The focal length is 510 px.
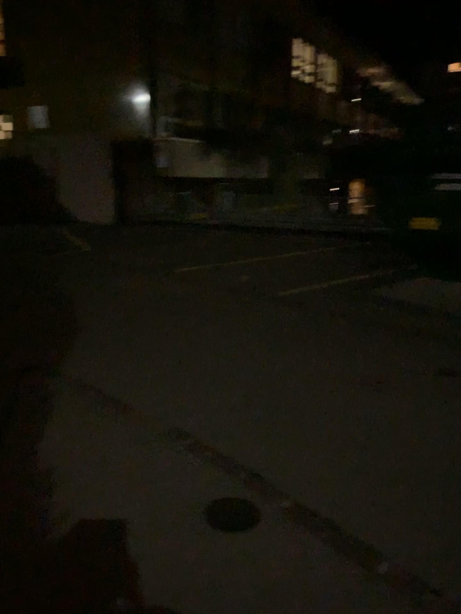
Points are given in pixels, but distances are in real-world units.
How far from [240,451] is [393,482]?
2.87 ft

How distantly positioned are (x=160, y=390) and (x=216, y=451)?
40.0 inches

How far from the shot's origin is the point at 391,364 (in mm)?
4684

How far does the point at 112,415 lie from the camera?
11.4 ft

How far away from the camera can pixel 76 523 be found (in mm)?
2324

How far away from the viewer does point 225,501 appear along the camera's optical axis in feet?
8.40

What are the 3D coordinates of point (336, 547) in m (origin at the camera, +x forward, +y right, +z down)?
(2.26, 0.47, 1.09)

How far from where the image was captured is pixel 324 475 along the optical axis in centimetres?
282

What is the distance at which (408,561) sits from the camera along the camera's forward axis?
7.17ft

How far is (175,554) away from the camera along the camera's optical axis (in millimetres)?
2166

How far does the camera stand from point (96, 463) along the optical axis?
2.84 meters

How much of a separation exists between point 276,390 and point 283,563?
1896mm

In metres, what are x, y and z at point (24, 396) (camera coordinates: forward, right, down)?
(3.80, -1.53, 0.71)

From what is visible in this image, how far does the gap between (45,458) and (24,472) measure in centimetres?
16

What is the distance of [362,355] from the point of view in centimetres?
494

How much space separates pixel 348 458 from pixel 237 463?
66 cm

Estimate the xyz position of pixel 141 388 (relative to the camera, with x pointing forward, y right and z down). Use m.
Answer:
(3.96, -0.68, 0.68)
